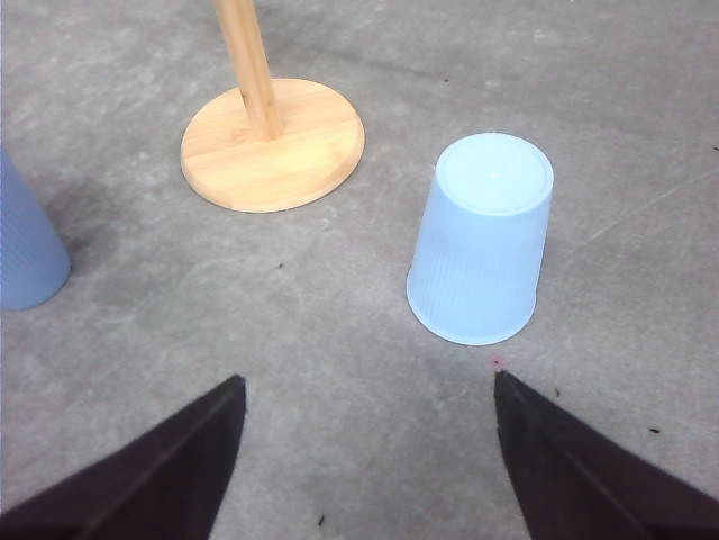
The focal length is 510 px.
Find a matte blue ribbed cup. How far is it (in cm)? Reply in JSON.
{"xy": [473, 276], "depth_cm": 26.9}
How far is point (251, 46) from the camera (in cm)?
34.9
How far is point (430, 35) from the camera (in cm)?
50.6
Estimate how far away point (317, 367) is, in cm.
31.0
